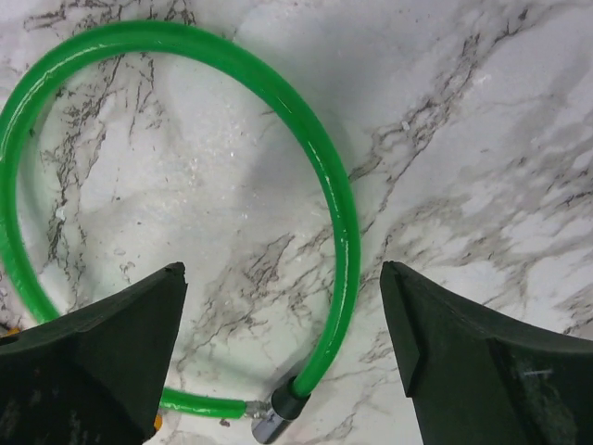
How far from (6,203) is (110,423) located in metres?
0.151

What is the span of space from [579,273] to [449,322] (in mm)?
155

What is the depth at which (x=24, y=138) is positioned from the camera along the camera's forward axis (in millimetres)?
176

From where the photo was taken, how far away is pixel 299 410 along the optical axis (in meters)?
0.225

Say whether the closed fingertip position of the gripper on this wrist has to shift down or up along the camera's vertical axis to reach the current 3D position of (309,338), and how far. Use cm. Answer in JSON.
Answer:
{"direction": "down", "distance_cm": 5.2}

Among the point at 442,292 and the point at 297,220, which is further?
the point at 297,220

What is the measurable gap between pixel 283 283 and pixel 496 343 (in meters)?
0.151

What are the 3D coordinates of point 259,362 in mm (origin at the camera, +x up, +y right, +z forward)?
(-90, -26, 239)

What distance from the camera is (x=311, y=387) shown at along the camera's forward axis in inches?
8.65

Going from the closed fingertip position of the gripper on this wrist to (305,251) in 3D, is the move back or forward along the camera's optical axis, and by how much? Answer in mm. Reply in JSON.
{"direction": "forward", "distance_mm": 50}

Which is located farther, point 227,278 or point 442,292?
point 227,278

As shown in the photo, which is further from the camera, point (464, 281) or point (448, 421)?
point (464, 281)

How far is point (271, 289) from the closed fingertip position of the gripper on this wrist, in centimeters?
6.6

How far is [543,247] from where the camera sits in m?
0.186

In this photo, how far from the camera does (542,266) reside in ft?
0.626

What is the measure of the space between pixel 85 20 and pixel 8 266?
0.430 feet

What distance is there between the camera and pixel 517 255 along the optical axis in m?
0.189

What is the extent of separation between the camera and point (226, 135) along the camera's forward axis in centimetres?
17.4

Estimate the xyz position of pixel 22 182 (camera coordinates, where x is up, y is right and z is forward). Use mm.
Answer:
(23, -150, 194)

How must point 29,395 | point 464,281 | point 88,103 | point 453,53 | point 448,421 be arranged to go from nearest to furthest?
point 29,395 < point 448,421 < point 453,53 < point 88,103 < point 464,281

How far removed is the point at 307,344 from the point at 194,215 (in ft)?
0.350

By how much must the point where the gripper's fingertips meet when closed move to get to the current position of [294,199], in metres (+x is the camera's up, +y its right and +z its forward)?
(0.032, 0.003, 0.037)

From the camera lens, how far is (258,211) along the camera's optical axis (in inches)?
7.50

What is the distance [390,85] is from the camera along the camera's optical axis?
158 millimetres

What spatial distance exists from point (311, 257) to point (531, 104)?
0.126 m

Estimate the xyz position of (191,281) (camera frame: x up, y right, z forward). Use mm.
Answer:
(-33, -64, 214)

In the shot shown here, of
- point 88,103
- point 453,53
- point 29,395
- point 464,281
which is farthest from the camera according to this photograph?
point 464,281
